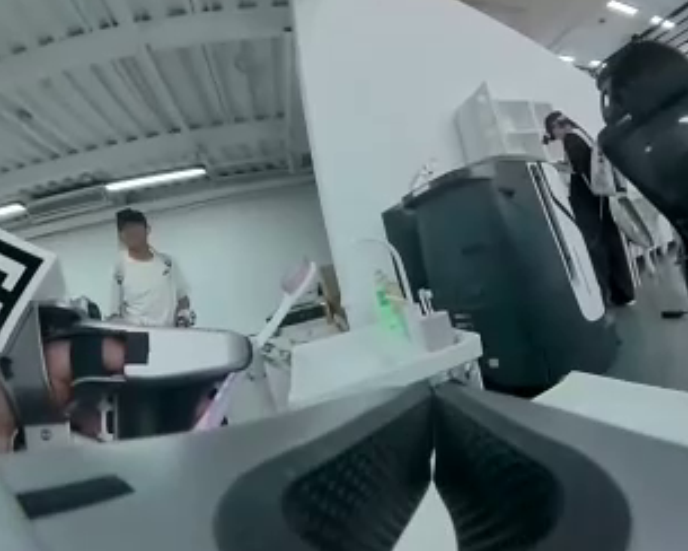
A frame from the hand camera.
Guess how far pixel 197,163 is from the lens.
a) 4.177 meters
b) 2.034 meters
a)
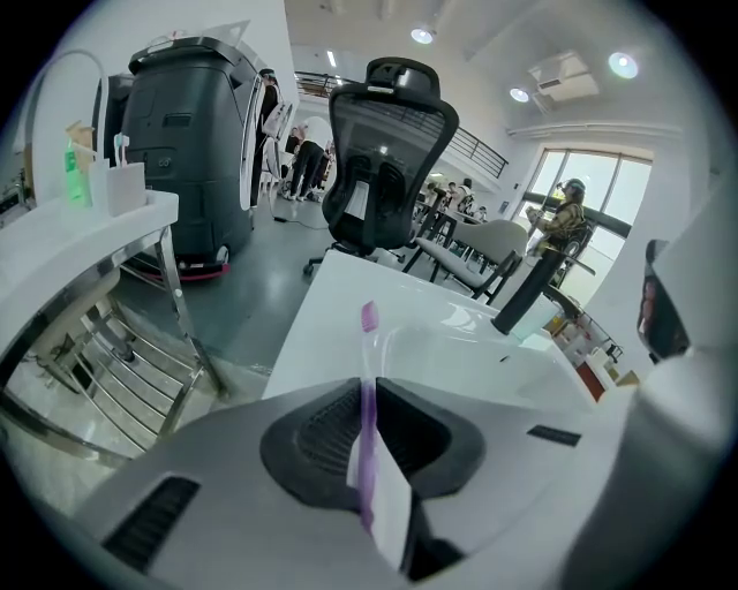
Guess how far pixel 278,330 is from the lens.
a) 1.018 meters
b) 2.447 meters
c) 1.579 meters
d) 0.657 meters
d)
